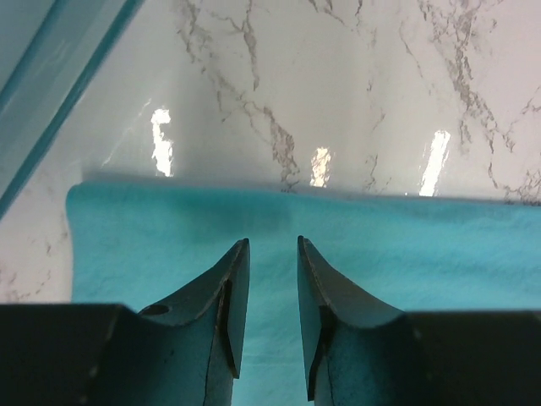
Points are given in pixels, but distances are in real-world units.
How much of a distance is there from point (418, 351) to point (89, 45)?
14.8 centimetres

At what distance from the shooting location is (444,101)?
0.531ft

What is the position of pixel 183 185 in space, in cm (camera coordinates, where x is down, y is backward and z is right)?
(-0.9, -15.3, -4.2)

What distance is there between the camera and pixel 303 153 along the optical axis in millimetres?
158

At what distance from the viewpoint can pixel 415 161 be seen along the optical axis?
0.561ft

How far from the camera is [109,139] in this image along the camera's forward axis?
0.460 feet

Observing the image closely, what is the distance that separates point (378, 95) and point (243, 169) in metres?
0.07

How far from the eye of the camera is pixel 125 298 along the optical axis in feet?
0.55

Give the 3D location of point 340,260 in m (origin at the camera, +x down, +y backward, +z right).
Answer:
(0.031, -0.184, 0.036)

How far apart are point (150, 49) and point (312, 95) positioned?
0.07 meters

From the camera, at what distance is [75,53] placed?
126 millimetres

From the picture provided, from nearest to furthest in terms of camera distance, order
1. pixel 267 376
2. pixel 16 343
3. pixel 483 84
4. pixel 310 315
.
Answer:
pixel 16 343 → pixel 310 315 → pixel 483 84 → pixel 267 376

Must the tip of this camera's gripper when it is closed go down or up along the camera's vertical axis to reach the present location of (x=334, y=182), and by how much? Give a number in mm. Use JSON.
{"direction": "up", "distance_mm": 30}

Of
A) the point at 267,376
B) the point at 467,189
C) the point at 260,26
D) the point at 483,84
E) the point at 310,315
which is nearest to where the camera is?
the point at 310,315

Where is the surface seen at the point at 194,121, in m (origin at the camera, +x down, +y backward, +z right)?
(-0.036, -0.144, -0.035)

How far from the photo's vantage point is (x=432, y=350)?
31 millimetres

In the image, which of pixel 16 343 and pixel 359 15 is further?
pixel 359 15

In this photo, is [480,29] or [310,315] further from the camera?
[480,29]

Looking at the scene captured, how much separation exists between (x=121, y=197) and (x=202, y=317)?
0.336 feet

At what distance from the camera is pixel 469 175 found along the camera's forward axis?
0.590 ft

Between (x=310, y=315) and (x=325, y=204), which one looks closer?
(x=310, y=315)

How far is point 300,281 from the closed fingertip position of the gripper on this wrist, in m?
0.03

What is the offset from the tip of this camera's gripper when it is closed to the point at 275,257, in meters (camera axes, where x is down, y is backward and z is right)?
(0.009, -0.026, 0.002)

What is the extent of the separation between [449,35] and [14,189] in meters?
0.20

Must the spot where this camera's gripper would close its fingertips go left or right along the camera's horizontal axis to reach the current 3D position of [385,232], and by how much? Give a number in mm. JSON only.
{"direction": "right", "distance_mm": 62}

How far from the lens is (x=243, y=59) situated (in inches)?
5.47

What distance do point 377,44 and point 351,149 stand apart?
1.88 inches
